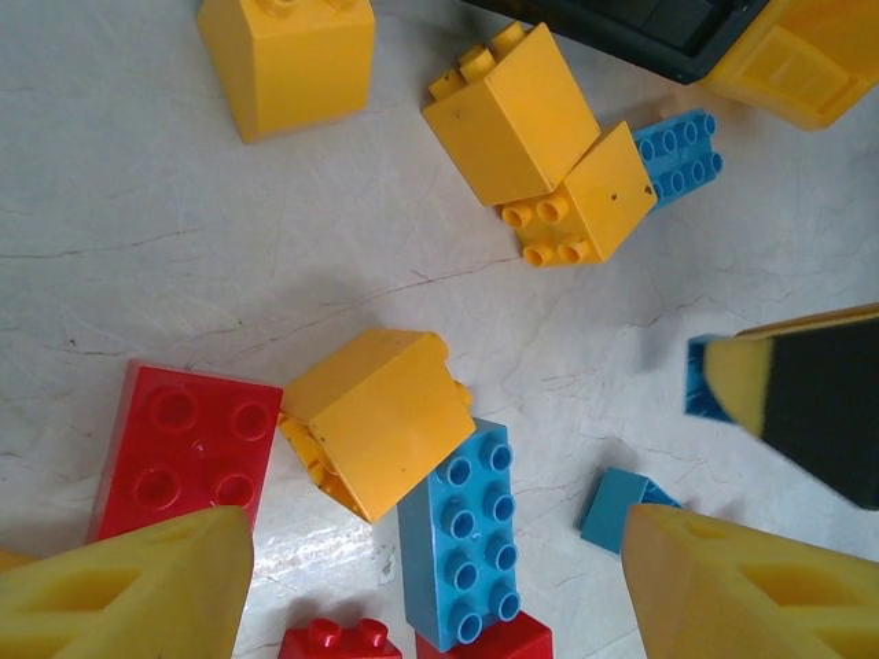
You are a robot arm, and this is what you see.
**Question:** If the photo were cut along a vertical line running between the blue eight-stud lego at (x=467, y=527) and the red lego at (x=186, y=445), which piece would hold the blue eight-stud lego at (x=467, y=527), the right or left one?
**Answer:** right

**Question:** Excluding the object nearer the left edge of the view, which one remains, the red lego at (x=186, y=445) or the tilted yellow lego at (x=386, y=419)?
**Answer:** the tilted yellow lego

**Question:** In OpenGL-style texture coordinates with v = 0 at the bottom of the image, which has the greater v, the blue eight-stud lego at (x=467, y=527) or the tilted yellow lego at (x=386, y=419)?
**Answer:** the tilted yellow lego

